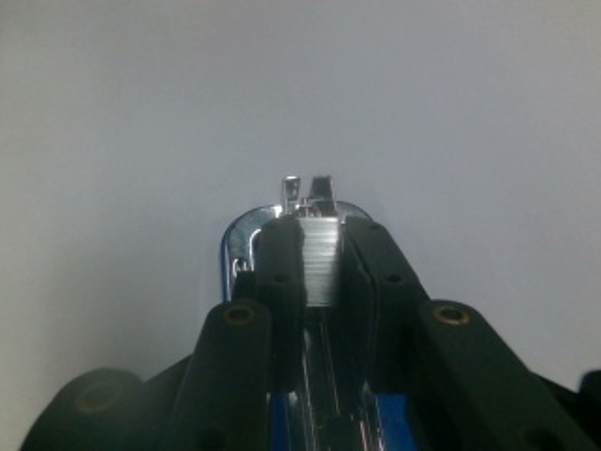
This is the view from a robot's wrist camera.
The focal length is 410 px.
> Camera-to-pixel (79, 322) range?
approx. 136 millimetres
> Report the depth value at pixel (517, 265).
approx. 156 millimetres
> depth of pixel (376, 303)
approx. 75 millimetres
> how far is pixel (376, 303) from pixel (519, 93) in real life
approx. 166 millimetres
